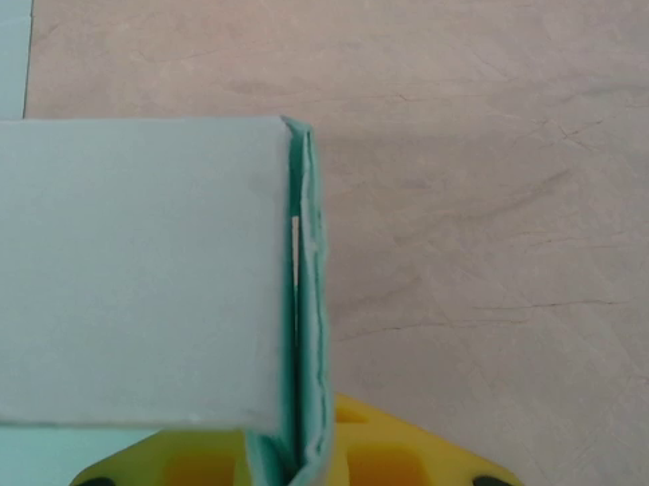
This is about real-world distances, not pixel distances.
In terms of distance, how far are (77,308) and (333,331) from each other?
17.9 cm

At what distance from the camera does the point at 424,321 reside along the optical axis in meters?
0.236

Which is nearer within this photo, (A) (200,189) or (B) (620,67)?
(A) (200,189)

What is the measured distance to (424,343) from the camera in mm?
231

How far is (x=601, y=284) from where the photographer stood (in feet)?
0.786

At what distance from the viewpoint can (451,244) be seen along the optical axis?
0.833 feet

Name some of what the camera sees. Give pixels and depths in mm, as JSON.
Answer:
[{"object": "doubled-over side wall", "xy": [313, 303], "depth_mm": 73}]

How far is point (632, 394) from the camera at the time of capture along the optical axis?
0.216 metres

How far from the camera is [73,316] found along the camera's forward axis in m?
0.064

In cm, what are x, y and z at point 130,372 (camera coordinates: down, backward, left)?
(1.5, -6.1, 2.3)

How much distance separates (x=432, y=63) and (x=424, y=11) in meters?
0.048

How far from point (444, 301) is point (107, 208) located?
0.626ft

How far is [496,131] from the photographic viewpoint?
285 mm

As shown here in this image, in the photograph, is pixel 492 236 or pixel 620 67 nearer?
pixel 492 236

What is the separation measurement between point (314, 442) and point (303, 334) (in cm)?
1.5

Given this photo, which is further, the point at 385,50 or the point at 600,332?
the point at 385,50

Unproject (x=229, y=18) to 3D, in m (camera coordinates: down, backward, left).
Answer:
(-0.154, -0.350, 0.065)

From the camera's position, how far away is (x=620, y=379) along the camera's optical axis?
21.9 cm
